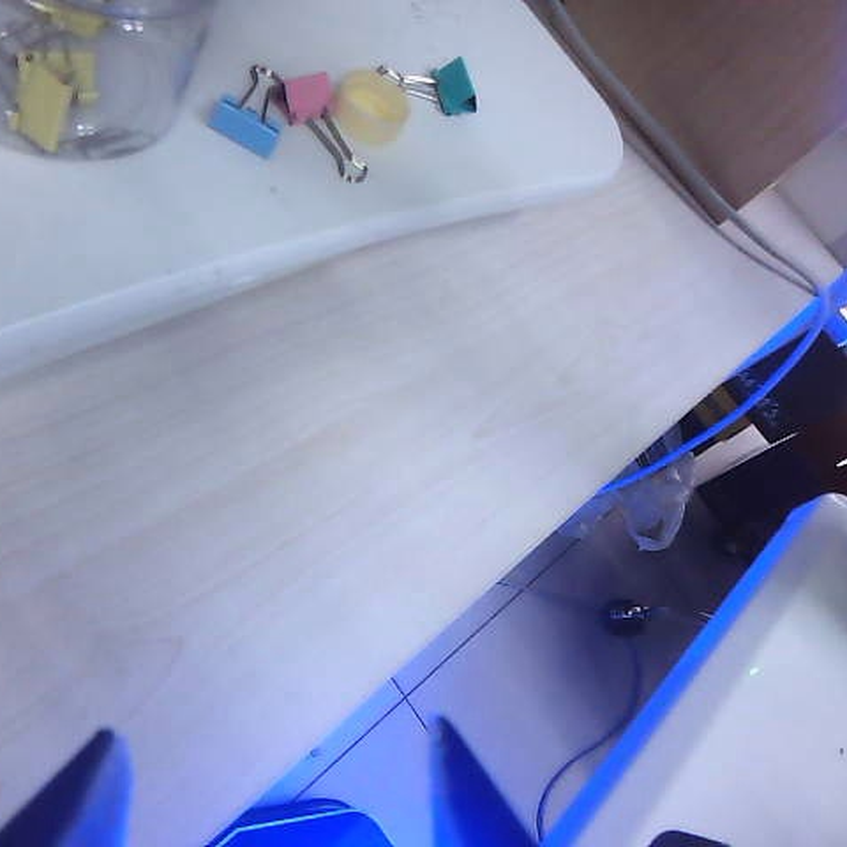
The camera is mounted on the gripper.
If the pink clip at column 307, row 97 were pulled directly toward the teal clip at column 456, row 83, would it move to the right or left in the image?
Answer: Right
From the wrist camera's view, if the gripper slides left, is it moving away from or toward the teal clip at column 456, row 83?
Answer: Away from
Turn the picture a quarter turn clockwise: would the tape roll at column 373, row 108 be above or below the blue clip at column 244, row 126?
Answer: Below
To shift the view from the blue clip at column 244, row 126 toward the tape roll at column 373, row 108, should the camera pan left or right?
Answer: Right
